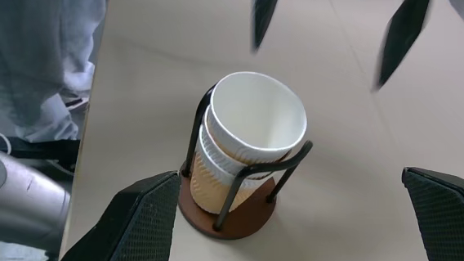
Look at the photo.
[request] Does the width of the top cup exceed 10 centimeters? True or false?
[reply] False
[request] How far away from the viewer does the holder sit? Reply in plain English.
[reply] Looks like 31.6 centimeters.
[request] How far is the top cup from where the picture was taken? Reply in plain English.
[reply] 25.6 centimeters or so.
